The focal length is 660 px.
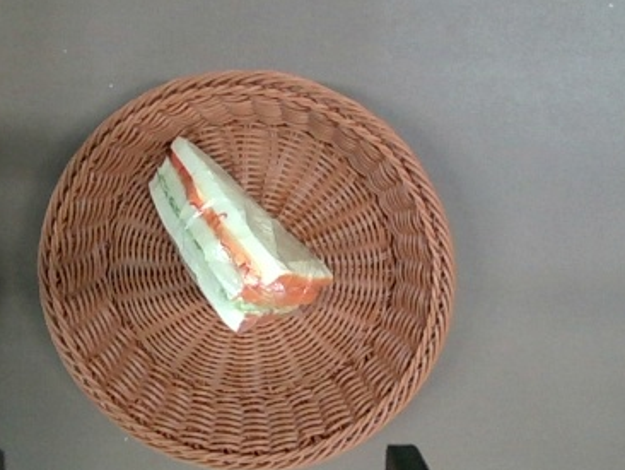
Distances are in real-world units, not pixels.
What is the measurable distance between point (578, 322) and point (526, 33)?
22.7 centimetres

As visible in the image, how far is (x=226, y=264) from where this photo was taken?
1.308 feet

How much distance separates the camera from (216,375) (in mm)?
527

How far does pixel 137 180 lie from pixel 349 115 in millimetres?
168

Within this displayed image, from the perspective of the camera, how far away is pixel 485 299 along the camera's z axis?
1.728ft

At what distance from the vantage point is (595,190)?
50.5 cm

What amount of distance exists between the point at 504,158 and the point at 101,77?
1.012ft

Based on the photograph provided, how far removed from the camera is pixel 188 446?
19.59 inches

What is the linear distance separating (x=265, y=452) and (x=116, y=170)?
9.25 inches

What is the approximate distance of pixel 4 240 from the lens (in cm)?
51.6

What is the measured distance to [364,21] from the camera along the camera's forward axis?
1.556 ft

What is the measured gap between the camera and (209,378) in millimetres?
528

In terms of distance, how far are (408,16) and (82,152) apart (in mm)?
250

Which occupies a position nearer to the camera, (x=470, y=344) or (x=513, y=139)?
(x=513, y=139)

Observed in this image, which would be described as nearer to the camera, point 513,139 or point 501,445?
point 513,139

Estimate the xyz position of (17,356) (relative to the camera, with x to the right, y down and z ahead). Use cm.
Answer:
(-24.1, 9.9, 54.0)

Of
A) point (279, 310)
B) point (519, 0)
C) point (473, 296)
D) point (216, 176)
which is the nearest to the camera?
point (279, 310)

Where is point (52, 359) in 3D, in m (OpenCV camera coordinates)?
(-0.213, 0.101, 0.540)

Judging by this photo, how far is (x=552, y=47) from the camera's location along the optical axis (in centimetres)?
47.9

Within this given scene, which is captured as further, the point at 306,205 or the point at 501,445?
the point at 501,445

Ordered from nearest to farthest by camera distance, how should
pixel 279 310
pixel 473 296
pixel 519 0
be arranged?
pixel 279 310 < pixel 519 0 < pixel 473 296

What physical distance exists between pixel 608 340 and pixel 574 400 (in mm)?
56

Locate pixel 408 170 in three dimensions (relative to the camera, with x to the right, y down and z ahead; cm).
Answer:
(6.4, -4.4, 44.5)
